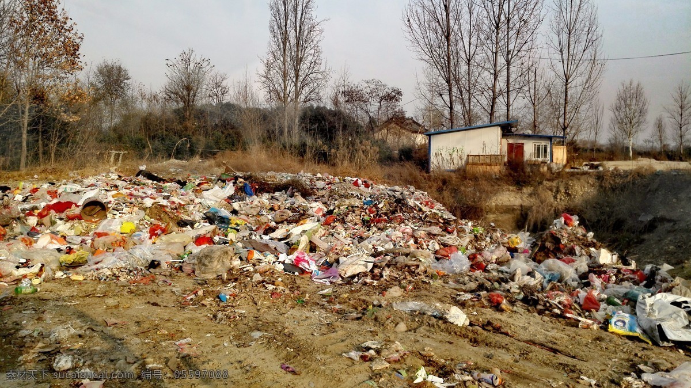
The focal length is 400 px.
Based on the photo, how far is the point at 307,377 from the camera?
2.67 meters

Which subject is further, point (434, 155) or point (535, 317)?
point (434, 155)

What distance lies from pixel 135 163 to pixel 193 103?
26.1 feet

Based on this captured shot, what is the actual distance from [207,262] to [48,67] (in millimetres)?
11195

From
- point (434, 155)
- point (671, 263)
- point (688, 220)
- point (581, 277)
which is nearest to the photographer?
point (581, 277)

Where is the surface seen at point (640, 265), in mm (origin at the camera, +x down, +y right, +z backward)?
(1501, 6165, -8406)

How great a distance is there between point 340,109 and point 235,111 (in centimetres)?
589

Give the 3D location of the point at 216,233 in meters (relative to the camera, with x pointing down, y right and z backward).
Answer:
(0.63, -2.07, -6.42)

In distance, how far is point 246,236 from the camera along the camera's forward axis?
6590mm

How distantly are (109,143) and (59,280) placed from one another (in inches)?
569

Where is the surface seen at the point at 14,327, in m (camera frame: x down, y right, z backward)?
(1.04, -2.57, -3.12)

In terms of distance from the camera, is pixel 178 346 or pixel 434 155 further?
pixel 434 155

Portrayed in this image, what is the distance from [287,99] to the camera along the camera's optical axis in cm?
2045

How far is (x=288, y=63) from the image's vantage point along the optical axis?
67.5 feet

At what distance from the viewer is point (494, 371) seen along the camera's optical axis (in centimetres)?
284

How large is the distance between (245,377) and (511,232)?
1055cm

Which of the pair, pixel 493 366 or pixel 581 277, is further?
pixel 581 277

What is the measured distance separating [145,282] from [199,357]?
83.8 inches

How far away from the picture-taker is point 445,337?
11.5 ft

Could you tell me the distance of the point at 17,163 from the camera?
12.5 meters

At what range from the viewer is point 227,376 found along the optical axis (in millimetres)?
2629

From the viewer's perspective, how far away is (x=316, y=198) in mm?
9719

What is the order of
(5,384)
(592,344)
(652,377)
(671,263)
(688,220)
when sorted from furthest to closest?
(688,220) > (671,263) > (592,344) > (652,377) > (5,384)
